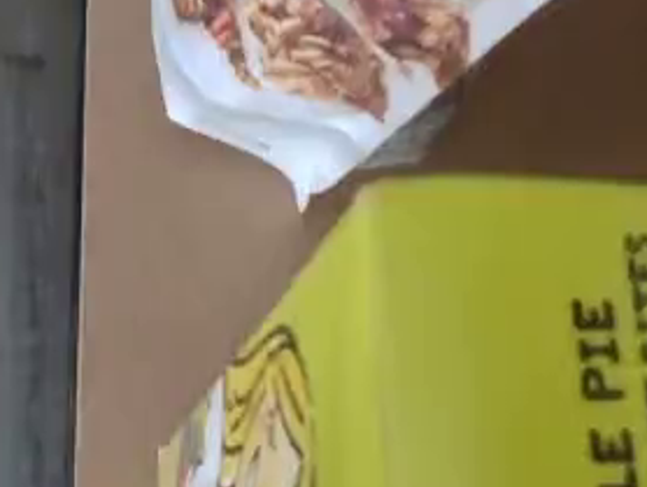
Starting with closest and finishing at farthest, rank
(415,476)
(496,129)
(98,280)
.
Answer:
(415,476) < (98,280) < (496,129)

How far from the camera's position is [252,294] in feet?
0.939

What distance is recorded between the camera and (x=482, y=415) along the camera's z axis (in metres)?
0.126

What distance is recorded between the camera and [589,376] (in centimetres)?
12.8

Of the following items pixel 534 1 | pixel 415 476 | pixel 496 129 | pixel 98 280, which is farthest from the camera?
pixel 496 129

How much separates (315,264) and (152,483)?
0.131m

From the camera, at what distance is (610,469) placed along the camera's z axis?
0.413 feet

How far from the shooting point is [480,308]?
0.129m

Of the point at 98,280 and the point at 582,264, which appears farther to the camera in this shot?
the point at 98,280

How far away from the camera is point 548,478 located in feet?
0.409

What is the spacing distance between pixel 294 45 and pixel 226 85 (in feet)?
0.084

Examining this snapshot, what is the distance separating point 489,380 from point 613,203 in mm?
21

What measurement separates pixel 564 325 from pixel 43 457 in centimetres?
88.4

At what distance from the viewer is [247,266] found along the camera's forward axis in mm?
288

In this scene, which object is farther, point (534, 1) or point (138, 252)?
point (138, 252)

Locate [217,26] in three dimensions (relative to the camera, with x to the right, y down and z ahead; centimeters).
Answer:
(-2.0, -4.0, 25.9)

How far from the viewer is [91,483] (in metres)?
0.268

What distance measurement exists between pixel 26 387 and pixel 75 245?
4.45 inches

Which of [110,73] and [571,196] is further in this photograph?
[110,73]

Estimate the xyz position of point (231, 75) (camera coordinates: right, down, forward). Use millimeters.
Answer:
(-17, -31, 263)

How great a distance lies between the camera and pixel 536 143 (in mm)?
310

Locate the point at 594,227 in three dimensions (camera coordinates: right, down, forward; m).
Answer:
(0.025, -0.001, 0.133)

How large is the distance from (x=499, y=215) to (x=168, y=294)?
15.9 centimetres
